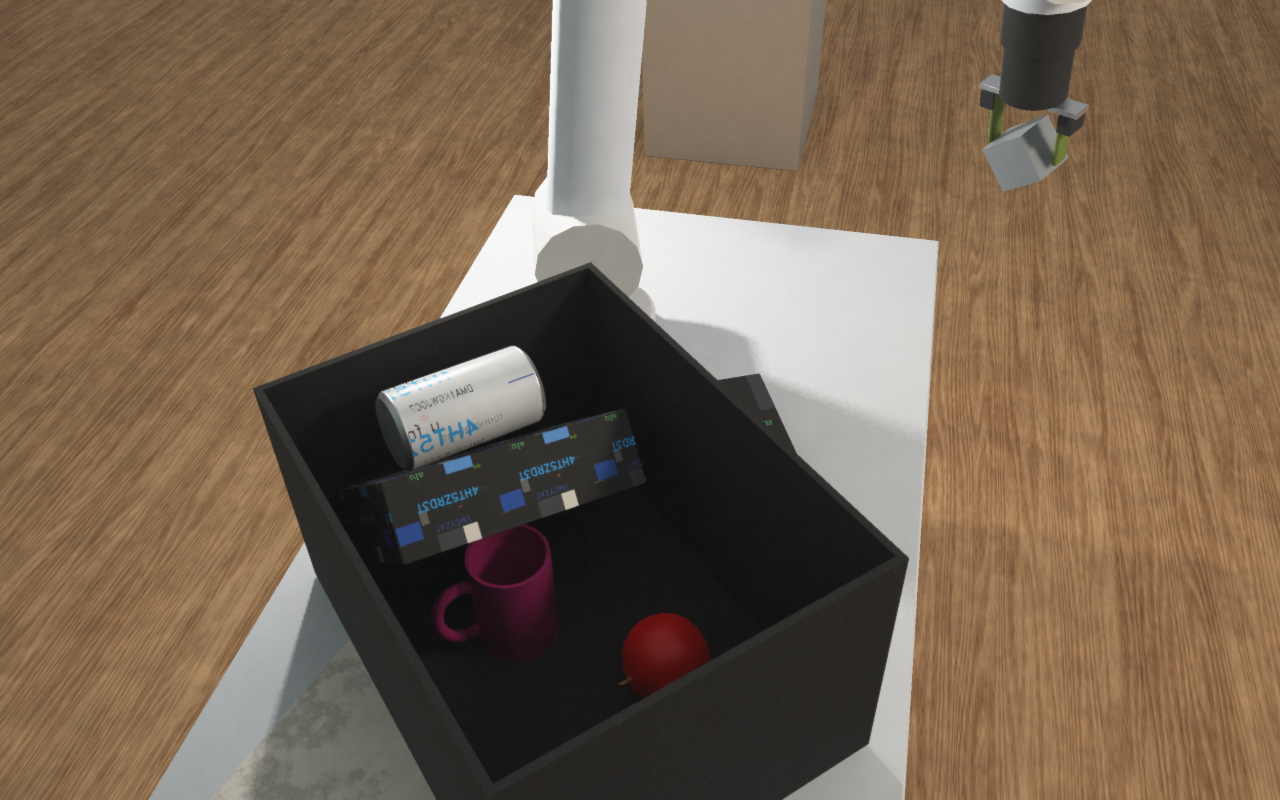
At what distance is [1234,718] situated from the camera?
1.61 meters

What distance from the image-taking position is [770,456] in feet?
2.62

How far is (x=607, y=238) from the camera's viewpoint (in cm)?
108.9

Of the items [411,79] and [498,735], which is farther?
[411,79]

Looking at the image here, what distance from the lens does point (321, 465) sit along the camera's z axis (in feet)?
3.00

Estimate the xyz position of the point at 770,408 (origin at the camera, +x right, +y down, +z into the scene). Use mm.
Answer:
(132, 9, 1113)

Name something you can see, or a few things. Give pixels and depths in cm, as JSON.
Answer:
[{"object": "mug", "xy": [506, 609], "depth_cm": 86.2}, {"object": "block", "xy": [1023, 153], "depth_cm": 110.7}]

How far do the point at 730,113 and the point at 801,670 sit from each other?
221.6 centimetres

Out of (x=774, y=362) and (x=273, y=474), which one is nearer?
(x=774, y=362)

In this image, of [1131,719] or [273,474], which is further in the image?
[273,474]

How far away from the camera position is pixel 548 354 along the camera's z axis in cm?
98.5

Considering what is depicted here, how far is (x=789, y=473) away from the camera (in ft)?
2.57

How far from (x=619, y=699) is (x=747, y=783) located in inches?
5.89

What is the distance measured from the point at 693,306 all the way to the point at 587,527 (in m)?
0.36

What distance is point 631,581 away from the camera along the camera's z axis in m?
0.97

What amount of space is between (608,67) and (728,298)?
37.2 centimetres

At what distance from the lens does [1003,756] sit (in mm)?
1574

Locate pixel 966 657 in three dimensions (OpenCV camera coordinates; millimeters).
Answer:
(504, 397, 1700)
